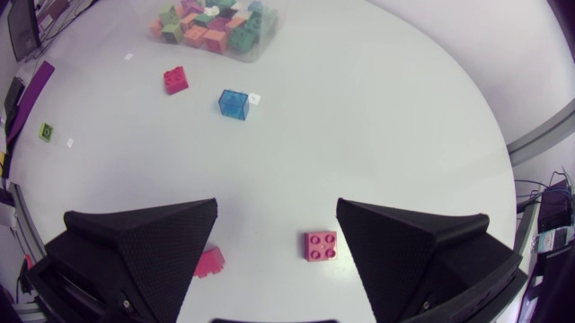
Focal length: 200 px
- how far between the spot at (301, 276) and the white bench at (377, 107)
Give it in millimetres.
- That's roughly 257 millimetres.
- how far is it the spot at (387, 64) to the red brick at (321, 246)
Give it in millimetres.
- roughly 333 millimetres
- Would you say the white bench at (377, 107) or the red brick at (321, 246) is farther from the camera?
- The white bench is the more distant one.
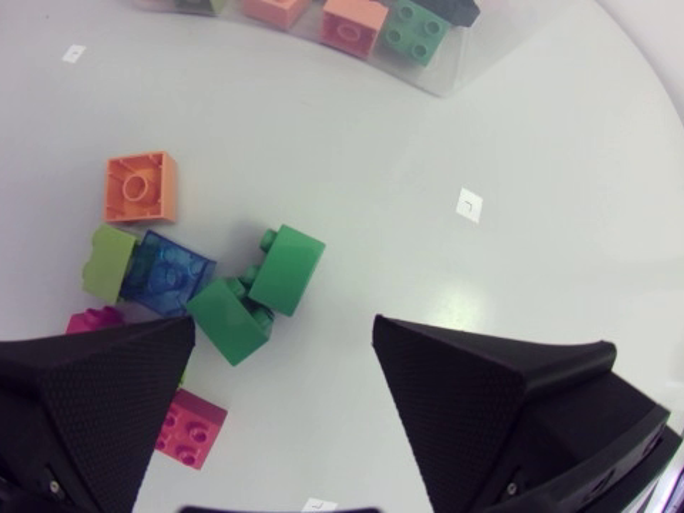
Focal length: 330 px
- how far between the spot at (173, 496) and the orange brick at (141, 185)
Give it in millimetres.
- That's roughly 179 millimetres.
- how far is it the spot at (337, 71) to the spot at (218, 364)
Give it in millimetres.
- roughly 170 millimetres
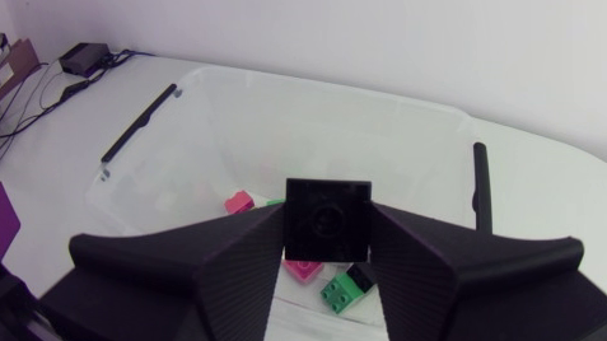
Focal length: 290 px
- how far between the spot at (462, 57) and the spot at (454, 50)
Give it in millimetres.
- That's roughly 20 millimetres.
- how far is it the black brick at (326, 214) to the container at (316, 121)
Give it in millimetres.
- roughly 175 millimetres
